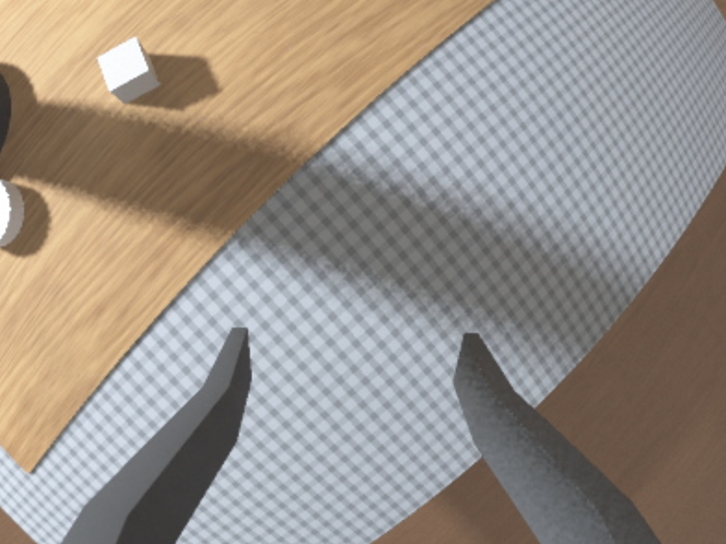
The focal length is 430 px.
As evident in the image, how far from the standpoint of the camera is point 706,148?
0.911 ft

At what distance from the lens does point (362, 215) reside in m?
0.229

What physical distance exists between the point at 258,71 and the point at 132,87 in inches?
2.72

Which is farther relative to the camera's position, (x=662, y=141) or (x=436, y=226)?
(x=662, y=141)

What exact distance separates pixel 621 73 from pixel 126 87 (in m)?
0.328

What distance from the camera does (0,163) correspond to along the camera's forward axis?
0.185 meters

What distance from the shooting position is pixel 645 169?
0.865 ft

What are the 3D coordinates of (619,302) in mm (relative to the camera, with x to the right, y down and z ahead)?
(183, 20, 266)

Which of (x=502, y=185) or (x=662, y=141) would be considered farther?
(x=662, y=141)

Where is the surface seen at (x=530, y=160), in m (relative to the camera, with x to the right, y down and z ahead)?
(0.104, -0.069, 0.245)

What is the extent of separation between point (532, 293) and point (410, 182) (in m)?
0.103

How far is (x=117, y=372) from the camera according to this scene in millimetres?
211

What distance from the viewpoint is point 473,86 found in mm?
235

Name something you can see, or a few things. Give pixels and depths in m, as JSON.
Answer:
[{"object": "block", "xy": [128, 71], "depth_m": 0.177}]

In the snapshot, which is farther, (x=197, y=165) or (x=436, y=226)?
(x=436, y=226)

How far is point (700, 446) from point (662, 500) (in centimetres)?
25.7

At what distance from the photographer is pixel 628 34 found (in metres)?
0.256

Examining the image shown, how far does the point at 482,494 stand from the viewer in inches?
39.83
